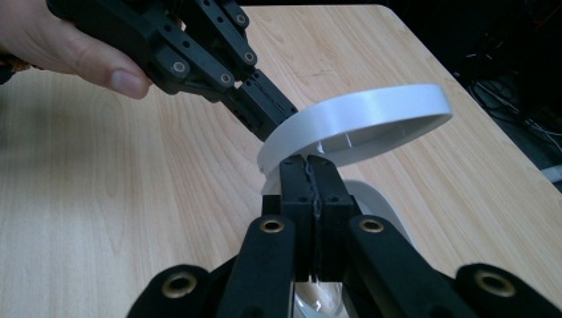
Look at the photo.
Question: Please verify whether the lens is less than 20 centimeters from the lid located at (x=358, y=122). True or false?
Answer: true

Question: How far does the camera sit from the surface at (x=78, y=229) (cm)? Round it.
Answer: Somewhere near 22 centimeters.

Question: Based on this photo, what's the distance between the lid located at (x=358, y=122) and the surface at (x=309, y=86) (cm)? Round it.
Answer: Somewhere around 28 centimeters.

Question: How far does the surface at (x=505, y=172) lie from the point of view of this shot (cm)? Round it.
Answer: It's roughly 35 centimeters from the lens.

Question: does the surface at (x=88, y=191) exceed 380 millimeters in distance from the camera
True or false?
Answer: false

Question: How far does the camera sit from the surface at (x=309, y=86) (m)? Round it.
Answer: 0.36 meters.

